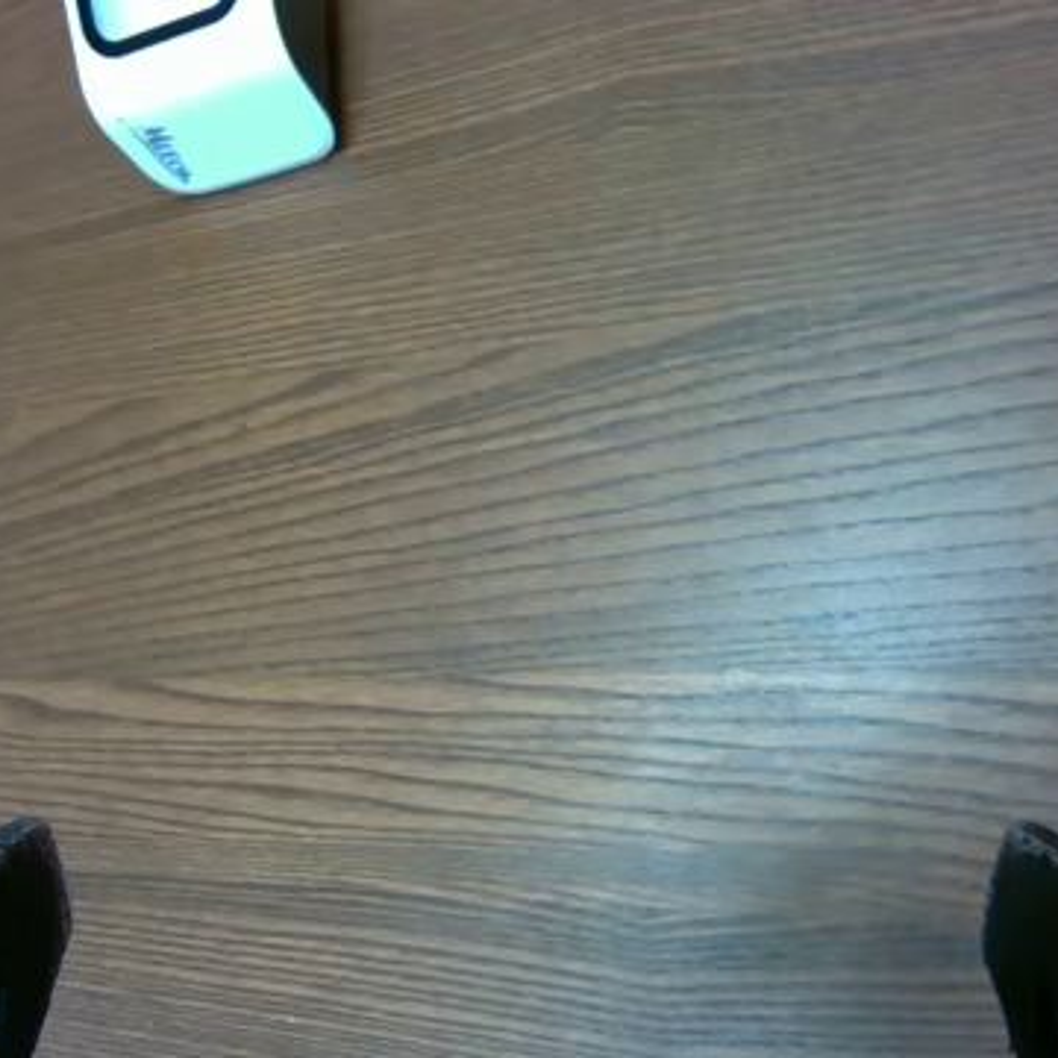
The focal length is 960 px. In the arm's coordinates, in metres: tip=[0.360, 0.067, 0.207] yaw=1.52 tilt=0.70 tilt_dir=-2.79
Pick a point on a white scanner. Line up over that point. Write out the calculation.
White scanner: pixel (207, 83)
Spot straight below the gripper: (741, 776)
Gap right in the image ≈ -0.180 m
Gap up in the image ≈ 0.249 m
Image right, in the arm's axes = (cos(yaw), sin(yaw)) = (cos(1.52), sin(1.52)) = (0.051, 0.999)
Image up, in the arm's axes = (-sin(yaw), cos(yaw)) = (-0.999, 0.051)
Move = gap right × image right + gap up × image up = -0.180 × (0.051, 0.999) + 0.249 × (-0.999, 0.051) = (-0.258, -0.167) m
New position = tip + move = (0.360, 0.067) + (-0.258, -0.167) = (0.102, -0.100) m
Distance to move = √((-0.258)² + (-0.167)²) = 0.307 m
Lined up before the move (within 0.02 m)? 0.307 ≥ 0.02, so no
